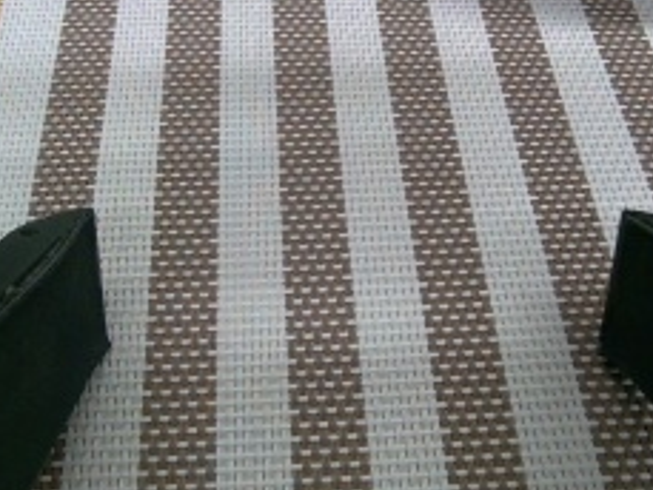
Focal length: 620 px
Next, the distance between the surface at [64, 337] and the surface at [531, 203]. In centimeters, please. 8.1
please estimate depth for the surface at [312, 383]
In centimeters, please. 9.8
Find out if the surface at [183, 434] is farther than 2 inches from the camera Yes
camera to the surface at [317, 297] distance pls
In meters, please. 0.104
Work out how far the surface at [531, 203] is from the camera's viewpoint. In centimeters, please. 11.3
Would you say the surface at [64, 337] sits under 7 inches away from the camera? Yes
